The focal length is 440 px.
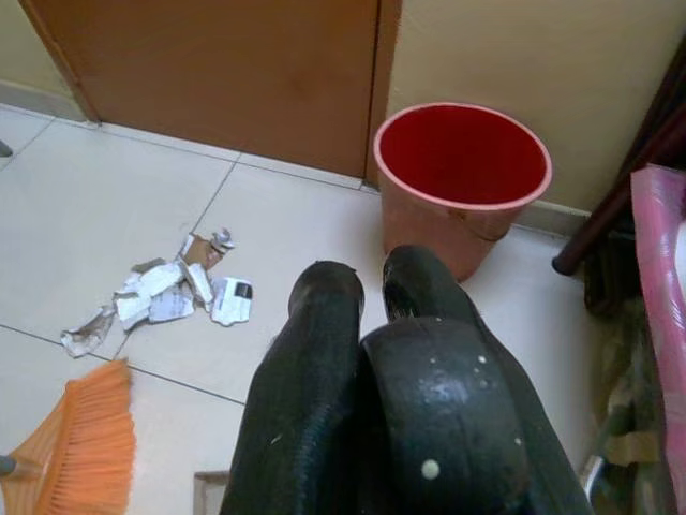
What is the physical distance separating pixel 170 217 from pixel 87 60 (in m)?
0.42

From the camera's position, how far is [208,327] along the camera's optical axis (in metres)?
0.86

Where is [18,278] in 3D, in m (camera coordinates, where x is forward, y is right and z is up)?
(0.916, -0.681, -0.068)

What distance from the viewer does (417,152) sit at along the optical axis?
0.87 metres

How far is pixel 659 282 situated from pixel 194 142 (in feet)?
3.39

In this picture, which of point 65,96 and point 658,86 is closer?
point 658,86

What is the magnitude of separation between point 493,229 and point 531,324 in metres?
0.26

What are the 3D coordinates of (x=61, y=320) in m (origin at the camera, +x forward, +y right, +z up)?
(0.866, -0.560, -0.147)

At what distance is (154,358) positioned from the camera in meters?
0.82

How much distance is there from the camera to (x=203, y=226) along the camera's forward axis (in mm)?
989

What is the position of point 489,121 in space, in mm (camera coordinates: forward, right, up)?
(809, 269, 230)

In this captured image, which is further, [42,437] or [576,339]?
[576,339]

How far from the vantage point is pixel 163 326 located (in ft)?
2.80

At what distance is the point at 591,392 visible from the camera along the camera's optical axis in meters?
0.81

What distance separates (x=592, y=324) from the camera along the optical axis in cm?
87.9

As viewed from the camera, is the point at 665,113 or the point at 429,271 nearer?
the point at 429,271

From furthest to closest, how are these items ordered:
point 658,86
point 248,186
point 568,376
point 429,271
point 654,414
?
point 248,186 → point 568,376 → point 658,86 → point 654,414 → point 429,271

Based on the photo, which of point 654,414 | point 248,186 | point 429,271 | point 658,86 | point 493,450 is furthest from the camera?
point 248,186

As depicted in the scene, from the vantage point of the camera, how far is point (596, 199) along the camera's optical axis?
909 millimetres

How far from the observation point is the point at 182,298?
87.8 cm

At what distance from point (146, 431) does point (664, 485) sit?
77.2 centimetres

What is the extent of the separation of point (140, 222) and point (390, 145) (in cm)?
59.2

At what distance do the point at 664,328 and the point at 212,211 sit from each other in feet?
2.83
